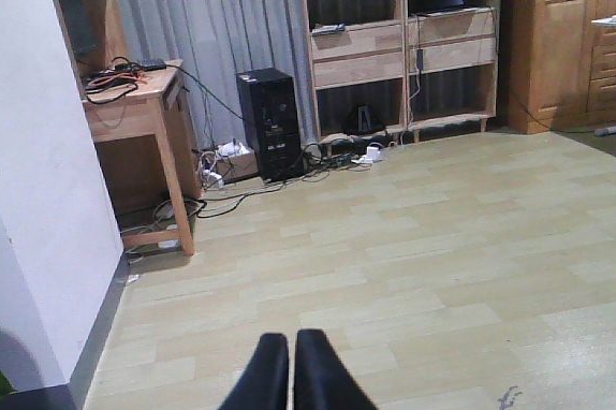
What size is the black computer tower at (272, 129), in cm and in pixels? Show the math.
True size ~ 65.4 cm
Opposite edges: (262, 70), (281, 180)
Apparent size = sqrt((281 - 262)**2 + (180 - 70)**2) = 112 px
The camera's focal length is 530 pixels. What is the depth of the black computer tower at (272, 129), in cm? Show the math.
Distance from the camera = focal length * true size / apparent size = 530 * 65.4 / 112 = 309.5 cm
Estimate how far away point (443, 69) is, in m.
3.374
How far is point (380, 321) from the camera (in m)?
1.735
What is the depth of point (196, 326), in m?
1.847
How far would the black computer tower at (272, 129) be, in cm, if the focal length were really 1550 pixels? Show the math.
Distance from the camera = focal length * true size / apparent size = 1550 * 65.4 / 112 = 905.1 cm
